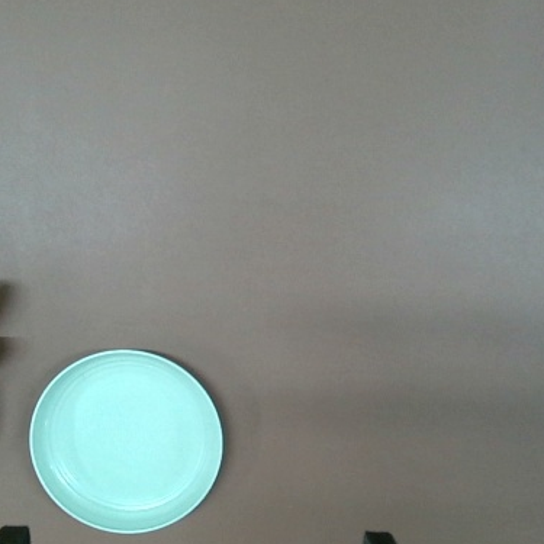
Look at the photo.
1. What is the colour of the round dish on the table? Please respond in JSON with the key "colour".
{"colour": "mint green"}
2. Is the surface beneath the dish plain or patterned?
Plain
3. Confirm or deny: the mint-green plate at (x=128, y=440) is wider than 33 centimetres. (yes/no)
No.
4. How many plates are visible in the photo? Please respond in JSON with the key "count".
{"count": 1}
5. what is distance of the mint-green plate at (x=128, y=440) to the camera
I need it in cm.
60.0 centimetres.
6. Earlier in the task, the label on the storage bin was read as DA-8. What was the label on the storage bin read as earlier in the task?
DA-8
